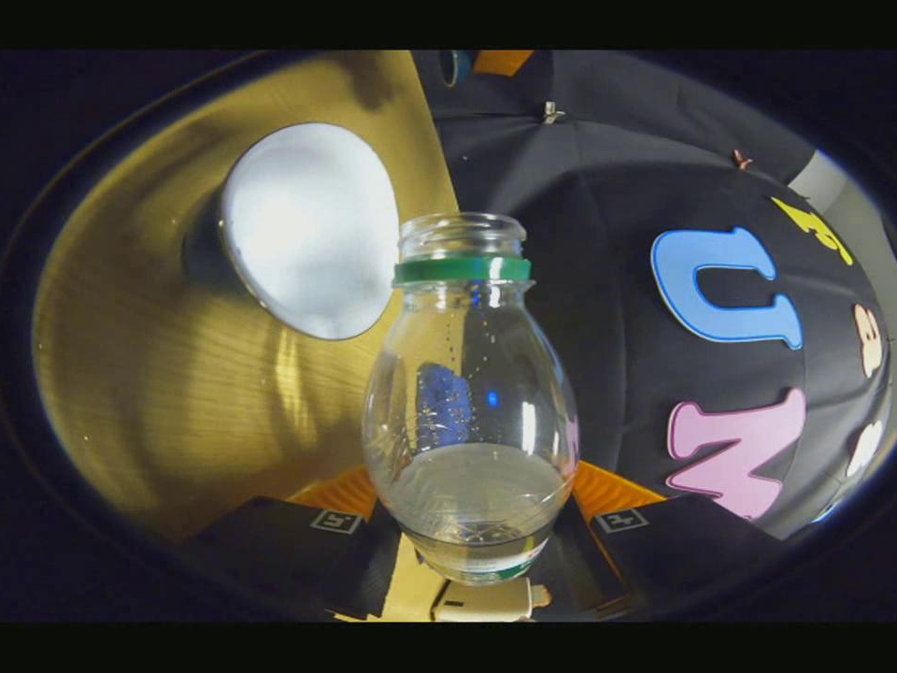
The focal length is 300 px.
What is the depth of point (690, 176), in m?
0.33
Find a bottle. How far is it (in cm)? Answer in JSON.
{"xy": [469, 403], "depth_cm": 7.2}
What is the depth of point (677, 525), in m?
0.06
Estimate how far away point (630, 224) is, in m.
0.42
